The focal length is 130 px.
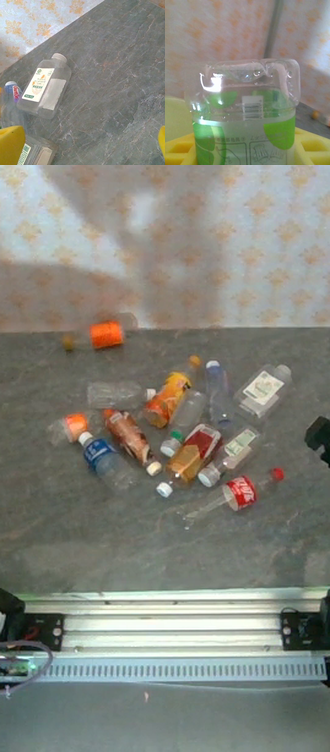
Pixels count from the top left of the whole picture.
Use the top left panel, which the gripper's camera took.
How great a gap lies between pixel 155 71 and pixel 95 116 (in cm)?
15.5

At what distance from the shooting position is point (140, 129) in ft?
0.738

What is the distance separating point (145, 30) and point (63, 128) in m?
0.308

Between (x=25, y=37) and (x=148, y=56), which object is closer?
(x=148, y=56)

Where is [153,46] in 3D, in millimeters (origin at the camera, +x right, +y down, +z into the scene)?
(161, -82, 292)

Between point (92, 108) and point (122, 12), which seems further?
point (122, 12)

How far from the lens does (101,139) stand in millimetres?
246

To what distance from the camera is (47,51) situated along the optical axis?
0.473 meters

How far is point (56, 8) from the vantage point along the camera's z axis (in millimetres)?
451

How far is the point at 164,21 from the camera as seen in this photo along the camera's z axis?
1.023 feet

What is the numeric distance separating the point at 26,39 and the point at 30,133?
0.334 meters

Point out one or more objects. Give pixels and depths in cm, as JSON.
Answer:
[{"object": "white-labelled bottle", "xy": [45, 87], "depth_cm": 30.3}]

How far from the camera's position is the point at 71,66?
0.382 m

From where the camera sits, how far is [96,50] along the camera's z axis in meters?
0.368

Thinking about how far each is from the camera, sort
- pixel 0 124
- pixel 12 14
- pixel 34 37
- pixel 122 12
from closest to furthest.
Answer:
pixel 0 124
pixel 122 12
pixel 12 14
pixel 34 37

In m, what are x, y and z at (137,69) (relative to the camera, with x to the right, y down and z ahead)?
(0.118, -0.029, 0.284)

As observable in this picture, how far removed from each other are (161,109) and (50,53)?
1.217 feet

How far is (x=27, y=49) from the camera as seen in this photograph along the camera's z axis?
523mm
